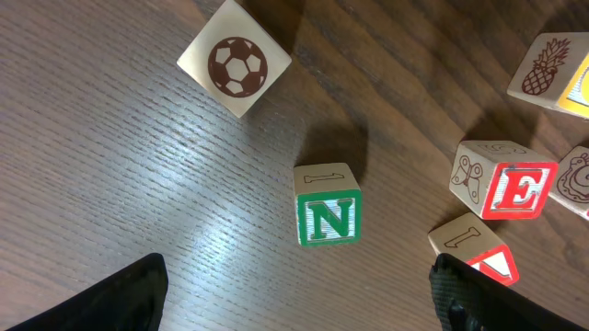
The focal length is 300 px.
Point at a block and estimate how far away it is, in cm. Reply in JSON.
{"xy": [234, 59], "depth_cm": 10.7}
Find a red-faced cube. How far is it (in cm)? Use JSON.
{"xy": [463, 238], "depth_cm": 16.4}
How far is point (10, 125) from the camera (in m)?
0.14
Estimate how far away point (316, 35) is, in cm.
13.4
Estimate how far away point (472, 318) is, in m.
0.07
